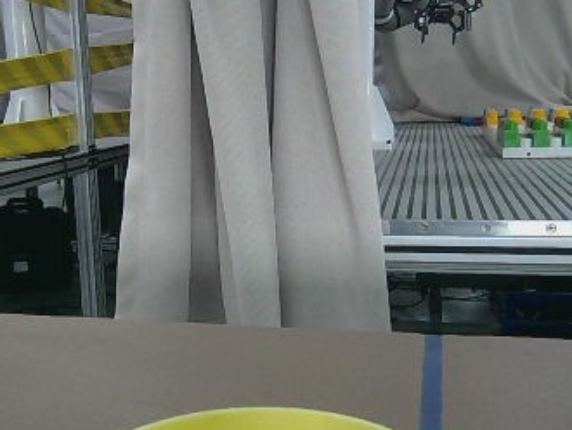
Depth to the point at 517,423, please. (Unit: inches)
15.4 inches

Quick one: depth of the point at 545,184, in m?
1.462 metres

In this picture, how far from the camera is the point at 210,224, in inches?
42.8 inches

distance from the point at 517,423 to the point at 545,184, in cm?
113.4 centimetres

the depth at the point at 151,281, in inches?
42.3 inches

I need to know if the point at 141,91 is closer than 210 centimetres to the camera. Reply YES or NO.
YES

